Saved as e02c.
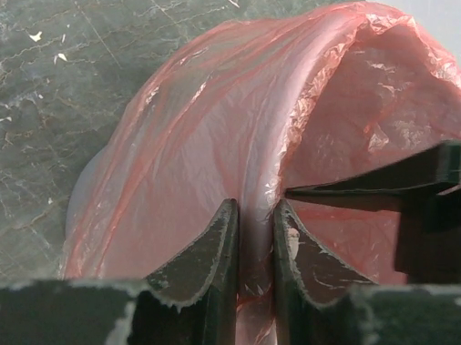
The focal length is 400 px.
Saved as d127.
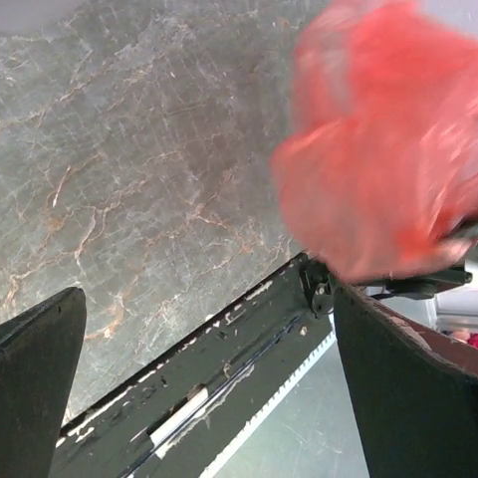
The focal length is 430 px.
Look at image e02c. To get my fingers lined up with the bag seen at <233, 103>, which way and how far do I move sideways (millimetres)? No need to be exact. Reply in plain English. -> Laterally, the bag seen at <233, 103> lies away from the gripper tips by 9 mm left.
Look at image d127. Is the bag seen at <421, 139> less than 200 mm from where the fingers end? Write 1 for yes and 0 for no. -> 1
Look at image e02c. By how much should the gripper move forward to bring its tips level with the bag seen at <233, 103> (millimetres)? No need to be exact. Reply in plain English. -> The axial distance from the jaws to the bag seen at <233, 103> is 43 mm.
